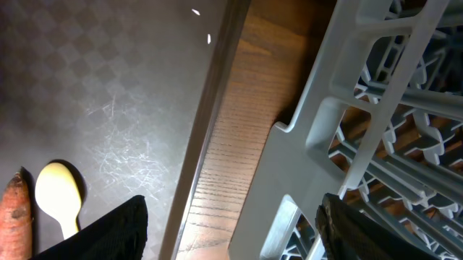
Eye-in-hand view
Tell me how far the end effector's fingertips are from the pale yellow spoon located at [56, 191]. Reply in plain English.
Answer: Around 176 millimetres to the pale yellow spoon located at [56, 191].
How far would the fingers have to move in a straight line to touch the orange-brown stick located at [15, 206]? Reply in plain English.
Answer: Estimated at 195 millimetres.
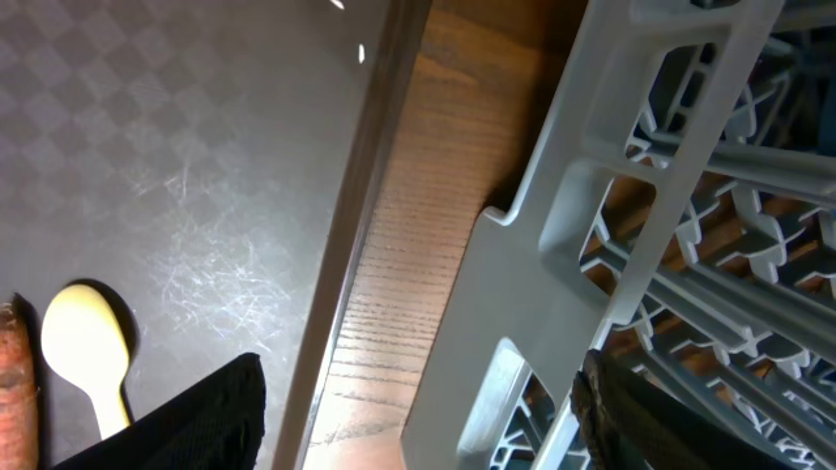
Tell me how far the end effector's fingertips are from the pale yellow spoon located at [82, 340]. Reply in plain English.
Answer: Around 177 millimetres to the pale yellow spoon located at [82, 340].
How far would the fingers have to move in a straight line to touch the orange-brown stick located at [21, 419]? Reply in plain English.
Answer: Estimated at 205 millimetres.
